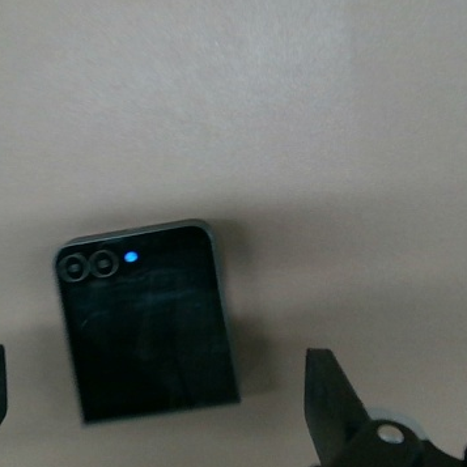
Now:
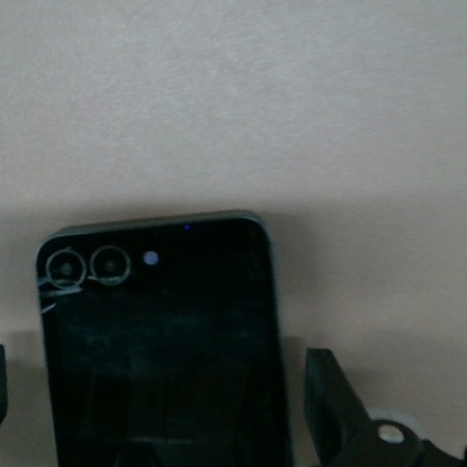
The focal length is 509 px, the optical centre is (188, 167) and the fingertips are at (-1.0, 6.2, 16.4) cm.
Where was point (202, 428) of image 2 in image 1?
[174, 368]
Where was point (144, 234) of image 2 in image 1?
[125, 241]
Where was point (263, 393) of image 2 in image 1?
[214, 342]
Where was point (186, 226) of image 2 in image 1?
[153, 234]
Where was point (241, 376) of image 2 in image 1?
[198, 331]
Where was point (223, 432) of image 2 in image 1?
[191, 370]
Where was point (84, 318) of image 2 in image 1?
[89, 298]
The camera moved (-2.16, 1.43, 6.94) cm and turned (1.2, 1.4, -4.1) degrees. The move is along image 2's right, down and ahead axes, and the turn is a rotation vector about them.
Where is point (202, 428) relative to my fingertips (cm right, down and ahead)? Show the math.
In image 1: (174, 368)
Lens distortion: small
With the camera's turn undone = (174, 368) rotated by (-1.2, -1.4, 4.1) degrees = (147, 379)
Shift in x = 147 - 202 = -55 px
Pixels from centre = 147 - 188 = -41 px
Depth = (focal length * move right - pixels from centre * move ahead) / shift = (509 * (-2.16) - (-41) * 6.94) / (-55) = (-1099.44 - (-284.54)) / (-55) = -814.9 / (-55) = 14.8 cm
Right of the camera = (x - centre x) * depth / focal length = (202 - 188) * 14.8 / 509 = 0.4 cm
Down from the camera = (y - centre y) * depth / focal length = (428 - 167) * 14.8 / 509 = 7.6 cm
Offset = (right, down, depth) - fingertips = (0.4, 7.6, 14.8) - (-1.0, 6.2, 16.4) = (1.4, 1.4, -1.6) cm
Would closing now pinch that exact spot? maybe
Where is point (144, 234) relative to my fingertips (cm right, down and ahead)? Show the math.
In image 1: (125, 241)
Lens distortion: small
With the camera's turn undone = (125, 241) rotated by (-1.2, -1.4, 4.1) degrees = (107, 247)
Shift in x = 107 - 144 = -37 px
Pixels from centre = 107 - 188 = -81 px
Depth = (focal length * move right - pixels from centre * move ahead) / shift = (509 * (-2.16) - (-81) * 6.94) / (-37) = (-1099.44 - (-562.14)) / (-37) = -537.3 / (-37) = 14.5 cm
Right of the camera = (x - centre x) * depth / focal length = (144 - 188) * 14.5 / 509 = -1.3 cm
Down from the camera = (y - centre y) * depth / focal length = (234 - 167) * 14.5 / 509 = 1.9 cm
Offset = (right, down, depth) - fingertips = (-1.3, 1.9, 14.5) - (-1.0, 6.2, 16.4) = (-0.3, -4.3, -1.9) cm
Would closing now pinch that exact spot? no
